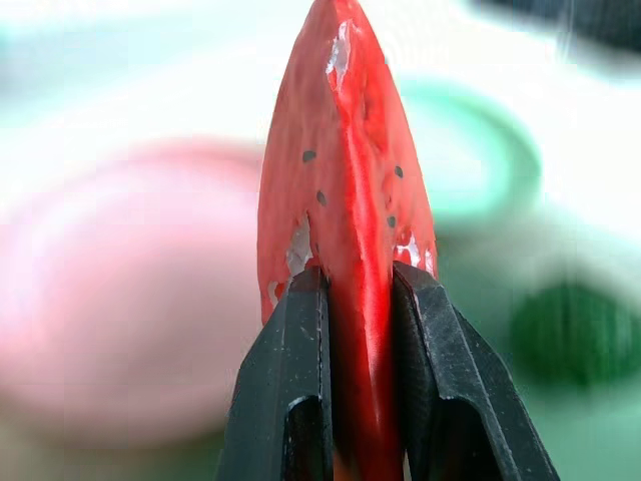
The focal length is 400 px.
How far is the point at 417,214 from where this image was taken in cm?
10.2

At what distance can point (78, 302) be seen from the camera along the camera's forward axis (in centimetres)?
20.5

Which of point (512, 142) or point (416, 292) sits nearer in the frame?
point (416, 292)

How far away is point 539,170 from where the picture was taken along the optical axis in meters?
0.32

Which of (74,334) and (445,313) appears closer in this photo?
(445,313)

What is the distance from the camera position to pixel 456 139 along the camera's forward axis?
13.11 inches

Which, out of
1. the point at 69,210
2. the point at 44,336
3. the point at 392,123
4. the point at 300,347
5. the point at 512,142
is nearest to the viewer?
the point at 300,347

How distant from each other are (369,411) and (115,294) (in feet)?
0.61

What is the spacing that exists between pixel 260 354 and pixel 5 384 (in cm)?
17.3

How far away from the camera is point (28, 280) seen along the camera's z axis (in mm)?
209

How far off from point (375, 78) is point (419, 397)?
2.57 inches

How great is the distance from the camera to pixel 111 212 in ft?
0.80

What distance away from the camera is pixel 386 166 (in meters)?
0.09

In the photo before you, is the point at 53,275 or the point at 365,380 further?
the point at 53,275

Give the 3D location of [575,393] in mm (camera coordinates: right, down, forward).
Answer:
(118, 71, 182)

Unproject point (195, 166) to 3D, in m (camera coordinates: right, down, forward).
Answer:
(-0.086, -0.052, 0.270)

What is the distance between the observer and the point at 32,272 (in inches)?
8.35

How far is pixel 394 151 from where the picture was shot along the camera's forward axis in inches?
3.48

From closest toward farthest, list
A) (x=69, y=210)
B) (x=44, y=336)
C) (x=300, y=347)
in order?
(x=300, y=347) → (x=44, y=336) → (x=69, y=210)

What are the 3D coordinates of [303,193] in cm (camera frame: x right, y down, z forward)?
(-0.4, -1.1, 9.1)

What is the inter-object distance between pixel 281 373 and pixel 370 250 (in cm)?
2.6

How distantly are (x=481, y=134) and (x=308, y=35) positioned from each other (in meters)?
0.28

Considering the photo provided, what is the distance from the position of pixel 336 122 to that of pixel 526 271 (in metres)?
0.21
